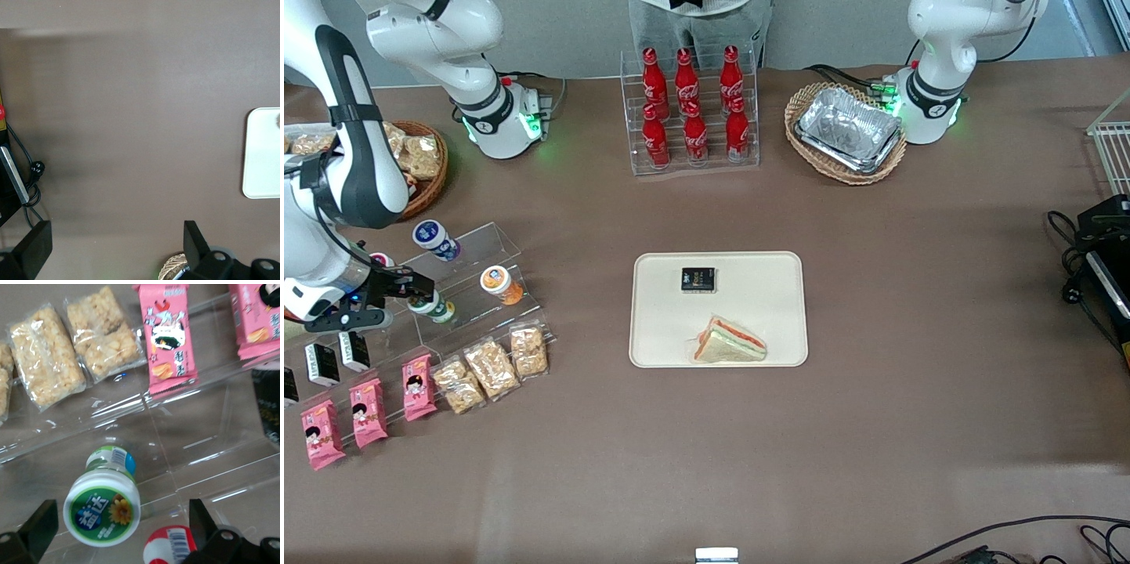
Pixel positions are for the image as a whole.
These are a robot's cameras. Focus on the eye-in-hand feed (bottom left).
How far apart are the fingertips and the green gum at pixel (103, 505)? About 16 millimetres from the green gum at pixel (103, 505).
